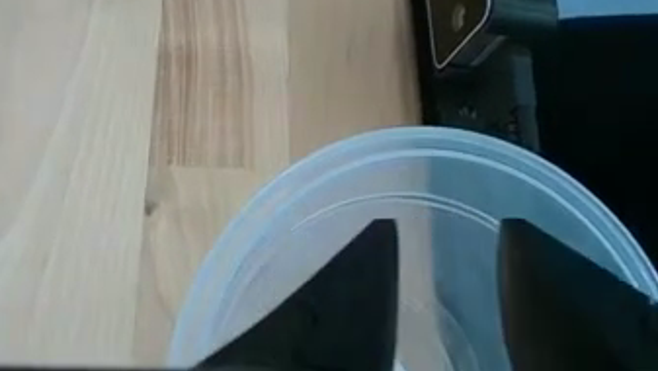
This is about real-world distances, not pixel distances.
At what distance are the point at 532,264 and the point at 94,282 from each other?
14.8 cm

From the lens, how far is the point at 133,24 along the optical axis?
22.5 centimetres

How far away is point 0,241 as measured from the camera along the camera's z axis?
19.4 centimetres

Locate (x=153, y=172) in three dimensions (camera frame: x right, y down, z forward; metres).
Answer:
(-0.056, -0.004, 0.209)

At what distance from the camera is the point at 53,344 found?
18.7 cm

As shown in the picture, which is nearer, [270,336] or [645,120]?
[270,336]

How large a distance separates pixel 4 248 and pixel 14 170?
24mm

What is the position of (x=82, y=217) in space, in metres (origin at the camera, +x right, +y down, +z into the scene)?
(-0.075, 0.010, 0.201)

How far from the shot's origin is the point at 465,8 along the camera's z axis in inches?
8.22

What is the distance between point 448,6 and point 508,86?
39 millimetres

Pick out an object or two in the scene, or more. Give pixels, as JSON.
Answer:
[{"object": "tupperware", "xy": [311, 241]}]

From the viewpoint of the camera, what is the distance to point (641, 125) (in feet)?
1.585

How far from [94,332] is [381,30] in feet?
0.481

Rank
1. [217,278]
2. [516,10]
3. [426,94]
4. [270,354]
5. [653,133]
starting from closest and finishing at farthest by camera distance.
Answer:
1. [270,354]
2. [217,278]
3. [516,10]
4. [426,94]
5. [653,133]

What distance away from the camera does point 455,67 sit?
223 mm

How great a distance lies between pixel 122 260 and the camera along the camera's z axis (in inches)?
7.82

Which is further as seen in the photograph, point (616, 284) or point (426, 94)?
point (426, 94)

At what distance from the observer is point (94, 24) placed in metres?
0.222
